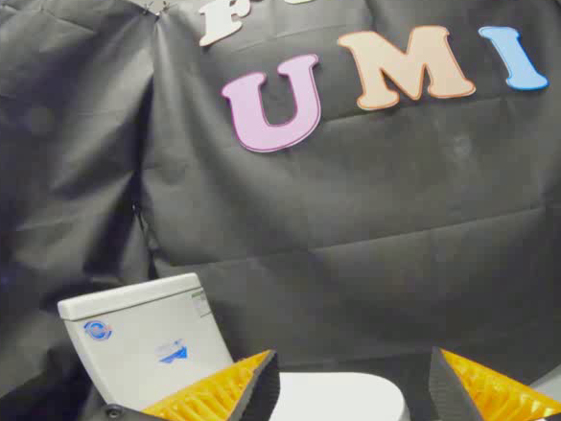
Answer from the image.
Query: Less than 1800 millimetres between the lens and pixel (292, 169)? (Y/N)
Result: Y
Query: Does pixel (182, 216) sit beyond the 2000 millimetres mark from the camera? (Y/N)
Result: N
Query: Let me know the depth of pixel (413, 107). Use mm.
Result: Seen from the camera, pixel (413, 107) lies at a depth of 737 millimetres.
